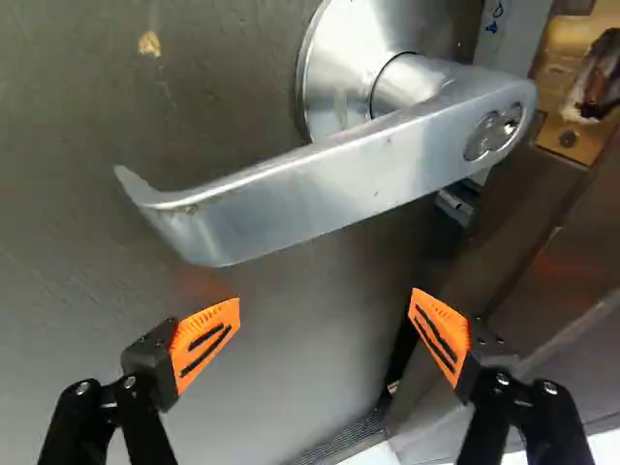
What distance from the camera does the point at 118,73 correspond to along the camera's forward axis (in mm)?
86

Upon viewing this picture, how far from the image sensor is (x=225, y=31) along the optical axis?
9.1 cm

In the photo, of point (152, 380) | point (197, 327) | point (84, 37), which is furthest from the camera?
point (197, 327)

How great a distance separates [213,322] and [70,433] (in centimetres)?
8.0

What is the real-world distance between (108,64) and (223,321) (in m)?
0.149

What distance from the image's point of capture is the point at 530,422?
10.0 cm

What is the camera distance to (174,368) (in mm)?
115

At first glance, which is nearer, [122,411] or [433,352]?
[122,411]

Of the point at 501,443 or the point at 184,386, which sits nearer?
the point at 501,443

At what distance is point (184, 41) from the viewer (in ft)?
0.290

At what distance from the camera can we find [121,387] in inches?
3.79

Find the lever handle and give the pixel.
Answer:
[334, 178]

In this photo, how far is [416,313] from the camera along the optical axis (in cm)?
17.0

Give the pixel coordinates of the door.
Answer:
[88,223]

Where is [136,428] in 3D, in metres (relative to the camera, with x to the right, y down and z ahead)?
(-0.066, 0.068, 0.082)

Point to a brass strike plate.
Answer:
(572,131)

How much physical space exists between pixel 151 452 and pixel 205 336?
7.3cm

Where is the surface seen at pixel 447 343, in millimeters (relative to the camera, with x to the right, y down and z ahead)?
(73, 58, 130)

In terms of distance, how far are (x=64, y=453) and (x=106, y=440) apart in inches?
1.13

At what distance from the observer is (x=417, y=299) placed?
0.553 feet
